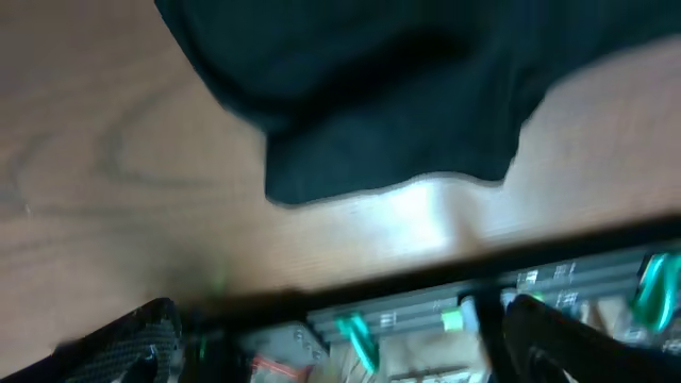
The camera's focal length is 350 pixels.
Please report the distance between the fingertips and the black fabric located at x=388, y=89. Approximately 12.6 cm.
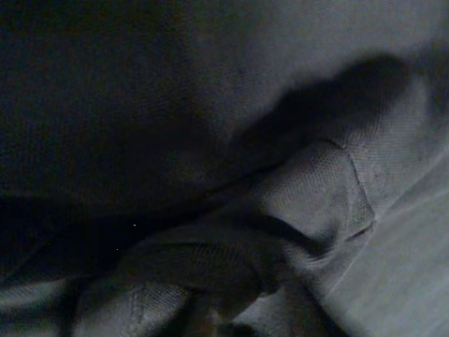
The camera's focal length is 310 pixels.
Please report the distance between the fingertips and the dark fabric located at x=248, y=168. Approximately 3.8 cm.
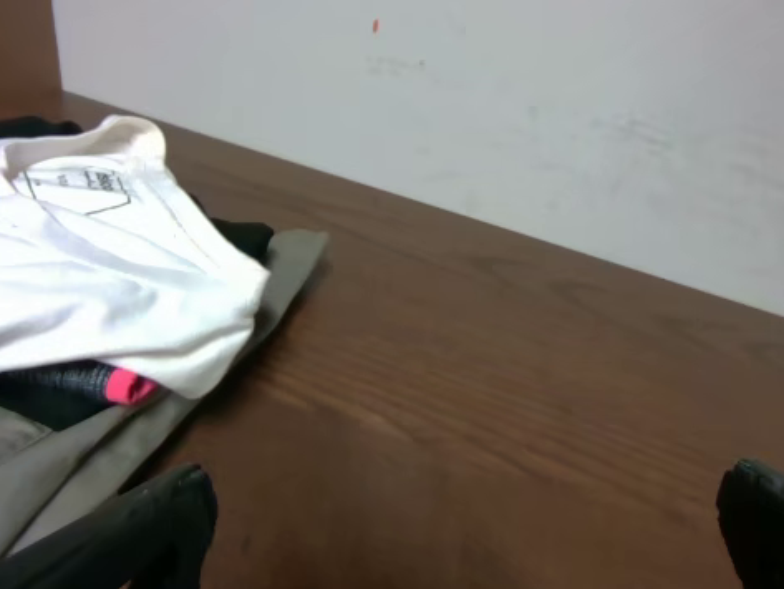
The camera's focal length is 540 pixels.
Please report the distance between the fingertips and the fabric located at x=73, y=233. Approximately 25.0 cm.
